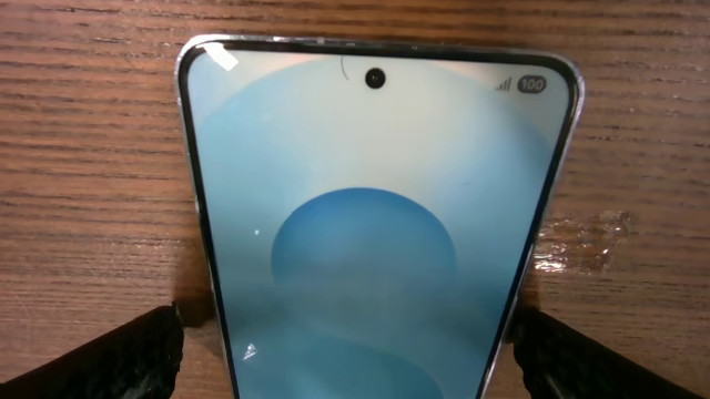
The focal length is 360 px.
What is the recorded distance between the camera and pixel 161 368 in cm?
8.6

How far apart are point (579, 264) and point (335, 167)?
0.217ft

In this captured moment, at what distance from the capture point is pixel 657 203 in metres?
0.080

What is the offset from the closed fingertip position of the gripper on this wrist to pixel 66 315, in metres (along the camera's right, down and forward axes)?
(-0.081, -0.001, 0.006)

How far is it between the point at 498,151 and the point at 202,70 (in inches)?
2.16

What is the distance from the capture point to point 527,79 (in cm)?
6.0

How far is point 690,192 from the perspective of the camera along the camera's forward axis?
79 millimetres

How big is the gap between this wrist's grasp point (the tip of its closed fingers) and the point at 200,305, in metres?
0.042

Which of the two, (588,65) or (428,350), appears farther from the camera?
(428,350)

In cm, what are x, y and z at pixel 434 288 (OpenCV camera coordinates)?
(1.8, 2.0, 8.2)

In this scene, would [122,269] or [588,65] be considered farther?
[122,269]

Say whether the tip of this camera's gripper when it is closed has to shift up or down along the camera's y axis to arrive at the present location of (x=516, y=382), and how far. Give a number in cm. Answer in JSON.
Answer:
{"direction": "down", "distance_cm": 2.2}

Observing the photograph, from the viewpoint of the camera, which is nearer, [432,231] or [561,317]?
[432,231]

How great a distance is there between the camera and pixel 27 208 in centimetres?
8.5

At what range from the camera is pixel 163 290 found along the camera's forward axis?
0.096m

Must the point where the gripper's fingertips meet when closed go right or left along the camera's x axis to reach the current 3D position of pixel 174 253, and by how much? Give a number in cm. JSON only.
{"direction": "left", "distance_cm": 4.4}

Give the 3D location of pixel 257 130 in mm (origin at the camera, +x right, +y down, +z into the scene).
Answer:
(-18, -13, 67)

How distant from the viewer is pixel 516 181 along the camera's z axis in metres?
0.069

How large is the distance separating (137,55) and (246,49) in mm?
25

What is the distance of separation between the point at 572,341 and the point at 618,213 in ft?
0.102

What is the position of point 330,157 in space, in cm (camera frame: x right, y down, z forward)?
(-0.5, -0.8, 6.8)

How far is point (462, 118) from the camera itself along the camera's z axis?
0.209 feet

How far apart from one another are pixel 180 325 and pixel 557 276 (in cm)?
9.9

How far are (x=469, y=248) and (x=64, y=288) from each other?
0.347ft

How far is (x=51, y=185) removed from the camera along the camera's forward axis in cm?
8.2
